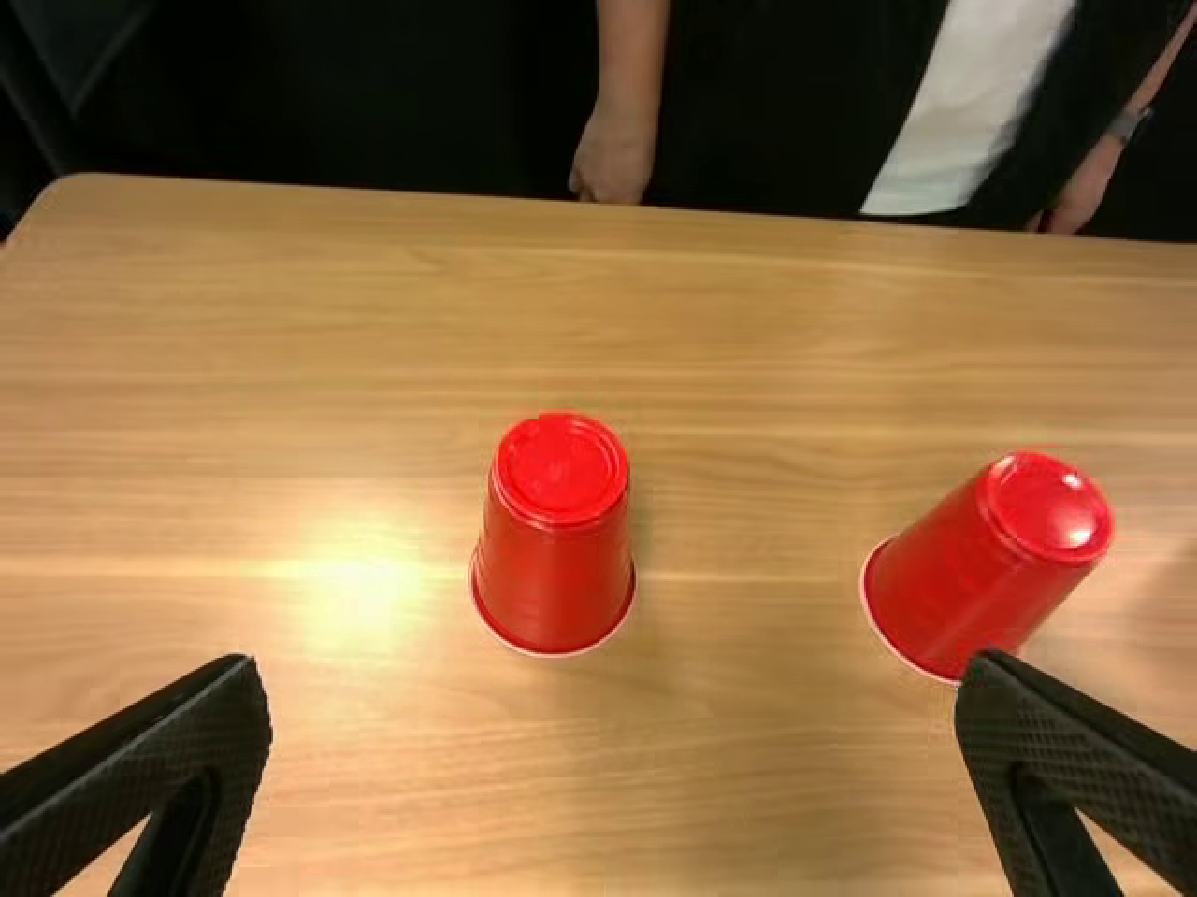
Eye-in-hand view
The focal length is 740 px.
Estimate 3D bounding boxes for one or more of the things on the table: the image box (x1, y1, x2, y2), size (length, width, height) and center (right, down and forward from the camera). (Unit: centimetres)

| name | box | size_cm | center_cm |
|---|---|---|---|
| red plastic cup | [471, 413, 636, 656] | [7.6, 7.4, 11.2] | [-2.3, 5.2, 36.6] |

